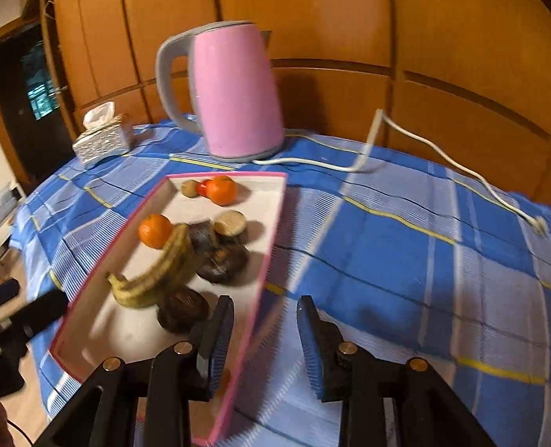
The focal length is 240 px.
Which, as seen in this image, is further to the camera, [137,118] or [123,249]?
[137,118]

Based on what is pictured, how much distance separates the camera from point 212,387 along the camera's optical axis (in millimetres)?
63

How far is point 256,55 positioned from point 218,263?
30.4 centimetres

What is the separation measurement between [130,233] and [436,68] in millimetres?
555

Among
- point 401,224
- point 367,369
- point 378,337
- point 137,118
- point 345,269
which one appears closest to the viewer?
point 367,369

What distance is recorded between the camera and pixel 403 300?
0.20 m

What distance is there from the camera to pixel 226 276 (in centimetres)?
19.6

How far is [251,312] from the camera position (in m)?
0.17

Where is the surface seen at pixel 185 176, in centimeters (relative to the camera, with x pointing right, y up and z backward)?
(-13.1, 7.1, -33.4)

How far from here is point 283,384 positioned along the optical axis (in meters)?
0.15

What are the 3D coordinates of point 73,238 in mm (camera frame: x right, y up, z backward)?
(-315, -18, -279)

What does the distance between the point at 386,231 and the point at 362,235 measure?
0.108 feet

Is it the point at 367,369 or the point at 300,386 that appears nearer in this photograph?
the point at 367,369

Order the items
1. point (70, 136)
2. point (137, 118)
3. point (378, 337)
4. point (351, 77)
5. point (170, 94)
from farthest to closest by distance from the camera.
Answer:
point (70, 136)
point (137, 118)
point (351, 77)
point (170, 94)
point (378, 337)

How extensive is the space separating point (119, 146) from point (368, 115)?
0.61 metres

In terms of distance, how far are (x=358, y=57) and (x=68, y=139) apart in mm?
2097

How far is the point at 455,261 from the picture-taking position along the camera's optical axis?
0.23 metres

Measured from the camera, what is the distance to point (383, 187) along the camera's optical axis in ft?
1.08

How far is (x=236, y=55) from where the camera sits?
286mm

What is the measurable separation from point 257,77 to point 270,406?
396 millimetres

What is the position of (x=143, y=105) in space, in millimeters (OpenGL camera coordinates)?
(-460, 426, -687)

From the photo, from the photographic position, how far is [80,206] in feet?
1.16
